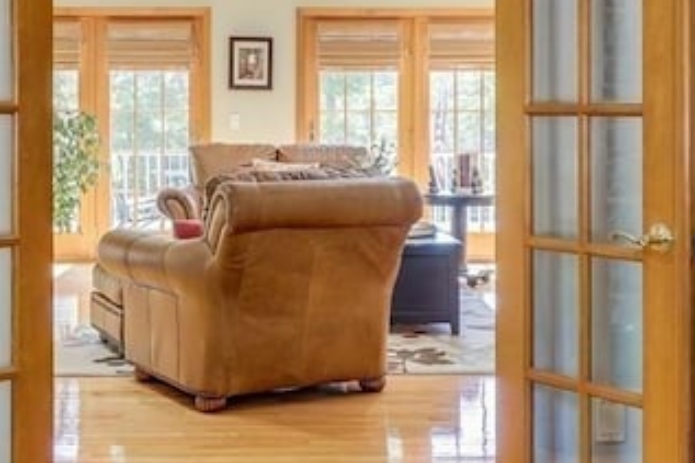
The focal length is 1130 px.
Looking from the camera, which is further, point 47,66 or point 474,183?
point 474,183

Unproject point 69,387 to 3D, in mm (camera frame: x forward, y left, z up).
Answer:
(5203, 1287, -719)

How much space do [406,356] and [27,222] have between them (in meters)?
3.29

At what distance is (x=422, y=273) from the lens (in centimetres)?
651

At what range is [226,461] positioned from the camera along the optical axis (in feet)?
13.5

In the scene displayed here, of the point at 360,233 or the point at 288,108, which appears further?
the point at 288,108

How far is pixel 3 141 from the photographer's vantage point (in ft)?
9.56

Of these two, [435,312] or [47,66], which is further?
[435,312]

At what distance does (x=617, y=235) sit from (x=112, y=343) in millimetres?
3729

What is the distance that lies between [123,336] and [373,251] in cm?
147

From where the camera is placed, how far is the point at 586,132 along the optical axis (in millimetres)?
2876

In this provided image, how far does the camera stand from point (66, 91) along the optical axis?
9.64 metres

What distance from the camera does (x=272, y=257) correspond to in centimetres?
459

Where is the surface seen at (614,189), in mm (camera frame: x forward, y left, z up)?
(2868, -663, 105)

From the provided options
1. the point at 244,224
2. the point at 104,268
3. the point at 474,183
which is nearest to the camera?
the point at 244,224

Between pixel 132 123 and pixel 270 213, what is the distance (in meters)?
5.55

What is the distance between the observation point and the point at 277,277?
4658mm

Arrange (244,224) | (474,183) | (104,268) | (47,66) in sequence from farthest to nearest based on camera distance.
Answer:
(474,183), (104,268), (244,224), (47,66)

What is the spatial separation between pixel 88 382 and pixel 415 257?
6.79 ft

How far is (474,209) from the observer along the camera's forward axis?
1003 cm

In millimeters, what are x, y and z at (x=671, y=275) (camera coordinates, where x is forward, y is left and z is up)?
(2679, -747, -99)

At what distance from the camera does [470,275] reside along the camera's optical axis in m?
8.71

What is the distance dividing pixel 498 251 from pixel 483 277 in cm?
556
